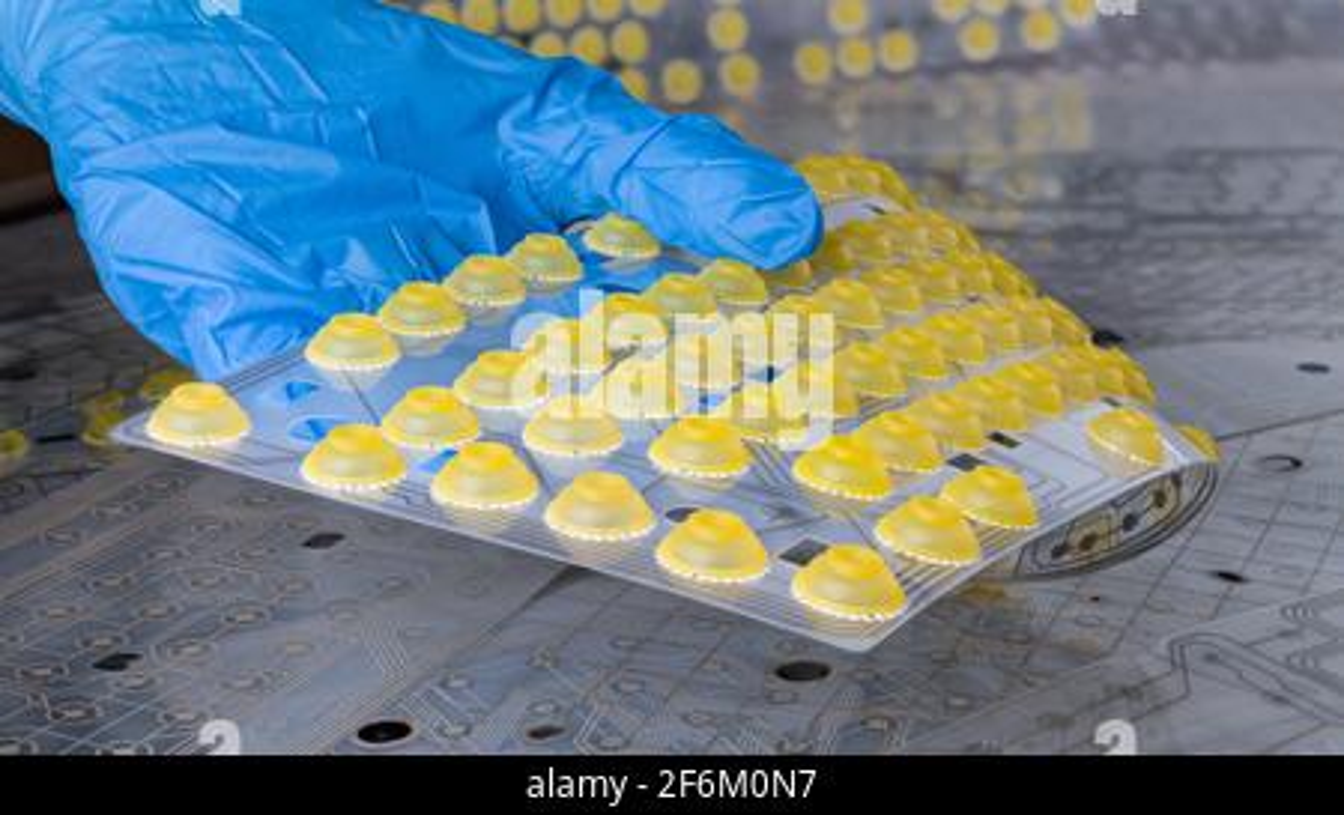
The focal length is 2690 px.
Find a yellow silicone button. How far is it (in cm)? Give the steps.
Location: (601, 509)
Opposite edges: (548, 506), (652, 511)
Size in pixels = √((652 - 548)² + (511 - 506)²) = 104 px
Physical size ≈ 1.7 cm
Distance from the camera = focal length × physical size / size in pixels = 2690 × 1.7 / 104 = 44.0 cm
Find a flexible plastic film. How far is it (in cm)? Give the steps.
Location: (763, 437)
Opposite edges: (126, 428), (1202, 437)
Size in pixels = √((1202 - 126)² + (437 - 428)²) = 1076 px
Physical size ≈ 18.2 cm
Distance from the camera = focal length × physical size / size in pixels = 2690 × 18.2 / 1076 = 45.5 cm
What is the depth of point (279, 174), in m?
0.528
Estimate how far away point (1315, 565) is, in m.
0.460
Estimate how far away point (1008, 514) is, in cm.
43.5
